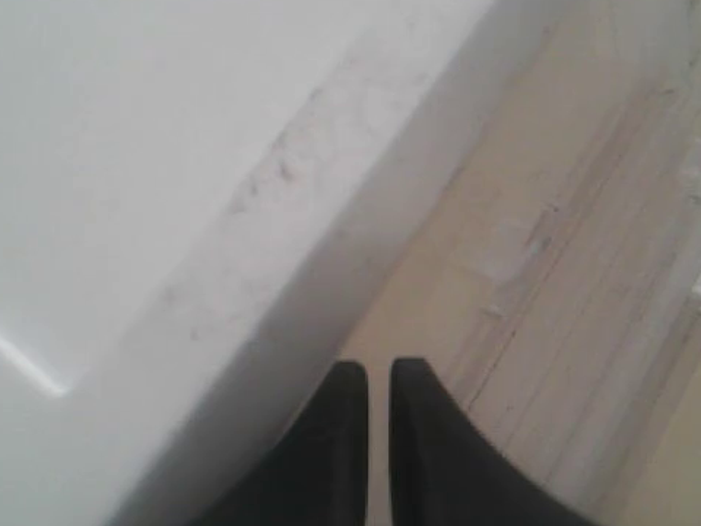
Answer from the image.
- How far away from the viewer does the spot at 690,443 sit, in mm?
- Approximately 292 millimetres
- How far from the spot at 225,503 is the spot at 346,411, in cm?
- Approximately 2.7 centimetres
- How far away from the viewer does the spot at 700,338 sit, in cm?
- Approximately 30.8 centimetres
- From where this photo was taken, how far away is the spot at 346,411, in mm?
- Approximately 97 millimetres
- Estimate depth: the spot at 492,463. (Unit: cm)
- Approximately 8.0 centimetres
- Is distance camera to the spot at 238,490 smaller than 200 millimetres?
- Yep
